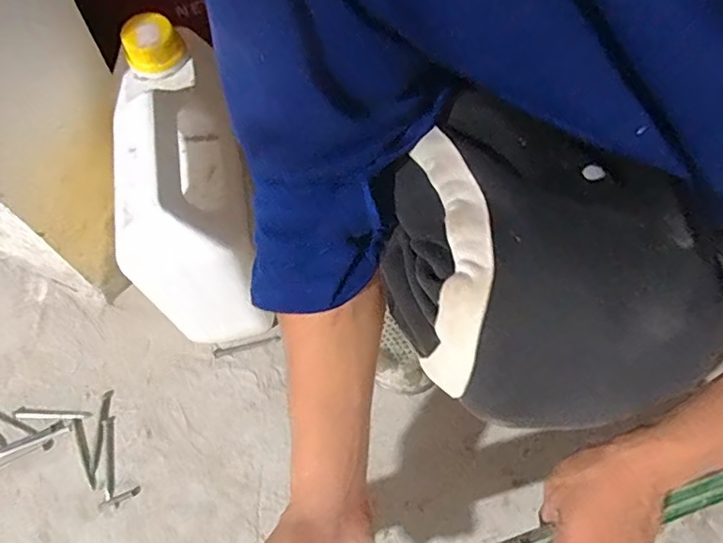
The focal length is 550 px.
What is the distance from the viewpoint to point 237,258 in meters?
0.413

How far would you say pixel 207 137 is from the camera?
1.452 ft

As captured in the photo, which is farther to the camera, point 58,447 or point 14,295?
point 14,295

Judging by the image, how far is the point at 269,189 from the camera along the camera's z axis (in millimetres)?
314

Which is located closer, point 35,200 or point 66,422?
point 35,200

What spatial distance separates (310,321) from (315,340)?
13mm

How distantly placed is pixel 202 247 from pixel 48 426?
0.316 metres

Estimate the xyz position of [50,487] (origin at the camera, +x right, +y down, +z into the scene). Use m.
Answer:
(-0.306, 0.212, 0.540)

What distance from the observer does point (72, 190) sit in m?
0.492

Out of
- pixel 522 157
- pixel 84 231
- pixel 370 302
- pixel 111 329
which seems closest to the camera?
pixel 522 157

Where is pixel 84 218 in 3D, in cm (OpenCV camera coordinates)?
(-26.2, -5.0, 52.0)

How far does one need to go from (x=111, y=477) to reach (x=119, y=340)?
0.141m

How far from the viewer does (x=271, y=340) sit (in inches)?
23.74

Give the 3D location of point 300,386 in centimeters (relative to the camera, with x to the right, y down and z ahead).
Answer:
(-3.9, 7.4, 35.5)

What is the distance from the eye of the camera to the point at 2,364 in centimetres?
58.9

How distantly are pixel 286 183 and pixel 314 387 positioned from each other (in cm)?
13.3

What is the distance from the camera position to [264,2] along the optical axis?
217 millimetres

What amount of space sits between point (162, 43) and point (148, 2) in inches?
8.28

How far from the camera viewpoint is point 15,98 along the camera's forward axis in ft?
1.339

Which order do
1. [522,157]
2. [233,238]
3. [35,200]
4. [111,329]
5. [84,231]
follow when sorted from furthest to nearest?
1. [111,329]
2. [84,231]
3. [35,200]
4. [233,238]
5. [522,157]

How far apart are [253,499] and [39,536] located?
0.202 m

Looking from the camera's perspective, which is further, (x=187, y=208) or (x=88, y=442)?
(x=88, y=442)

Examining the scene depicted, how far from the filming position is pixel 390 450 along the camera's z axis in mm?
561
